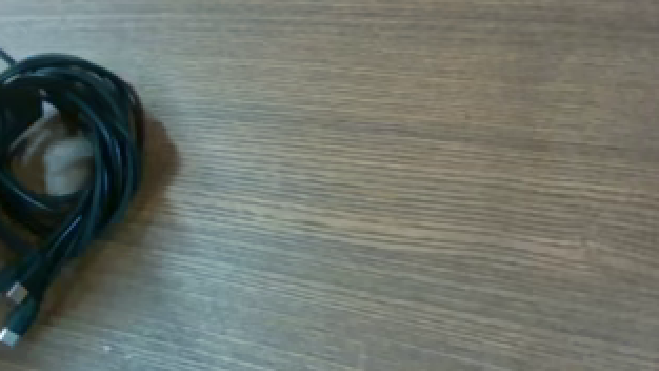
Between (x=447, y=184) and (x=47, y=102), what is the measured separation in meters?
0.193

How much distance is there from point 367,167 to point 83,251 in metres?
0.140

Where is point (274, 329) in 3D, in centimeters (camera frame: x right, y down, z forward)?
(-2.3, 6.0, 28.7)

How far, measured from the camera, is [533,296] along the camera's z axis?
27.3 centimetres

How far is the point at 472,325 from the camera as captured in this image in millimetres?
274

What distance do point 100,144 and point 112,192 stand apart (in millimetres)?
23

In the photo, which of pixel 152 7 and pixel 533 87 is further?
pixel 152 7

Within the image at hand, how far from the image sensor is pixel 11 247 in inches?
12.84

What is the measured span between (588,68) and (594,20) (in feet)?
0.080

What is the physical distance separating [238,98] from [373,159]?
0.246ft

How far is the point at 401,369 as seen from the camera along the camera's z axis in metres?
0.272

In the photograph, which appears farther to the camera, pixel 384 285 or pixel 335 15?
pixel 335 15

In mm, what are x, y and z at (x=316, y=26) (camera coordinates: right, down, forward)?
(-7, -79, 337)

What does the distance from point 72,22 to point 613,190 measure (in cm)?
28.8

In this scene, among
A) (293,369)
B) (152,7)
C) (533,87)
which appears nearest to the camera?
(293,369)

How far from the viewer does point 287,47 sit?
335 mm

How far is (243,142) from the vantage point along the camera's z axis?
322 millimetres

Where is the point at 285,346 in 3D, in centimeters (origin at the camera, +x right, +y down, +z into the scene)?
(-1.9, 6.6, 28.4)

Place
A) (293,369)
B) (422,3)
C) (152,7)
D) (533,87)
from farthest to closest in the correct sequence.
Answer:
1. (152,7)
2. (422,3)
3. (533,87)
4. (293,369)

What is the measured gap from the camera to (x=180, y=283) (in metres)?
0.303

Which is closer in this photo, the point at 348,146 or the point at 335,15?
the point at 348,146

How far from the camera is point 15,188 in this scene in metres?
0.319

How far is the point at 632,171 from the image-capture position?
0.283 meters
